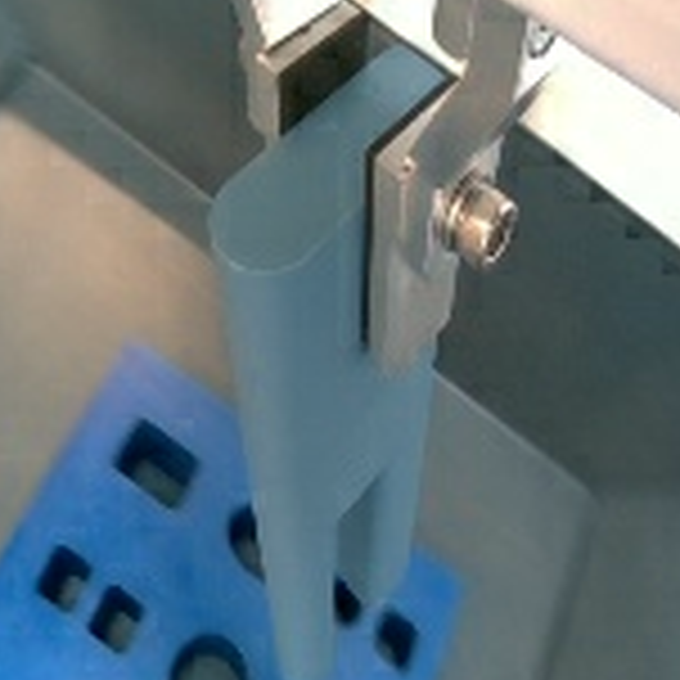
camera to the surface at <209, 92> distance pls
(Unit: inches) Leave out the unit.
19.3
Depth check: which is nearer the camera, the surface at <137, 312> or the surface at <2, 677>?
surface at <2, 677>
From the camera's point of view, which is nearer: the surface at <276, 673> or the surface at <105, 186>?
surface at <276, 673>
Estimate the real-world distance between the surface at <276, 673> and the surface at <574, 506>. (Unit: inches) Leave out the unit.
9.6
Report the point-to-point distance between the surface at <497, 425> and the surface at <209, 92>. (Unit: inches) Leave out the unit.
10.5
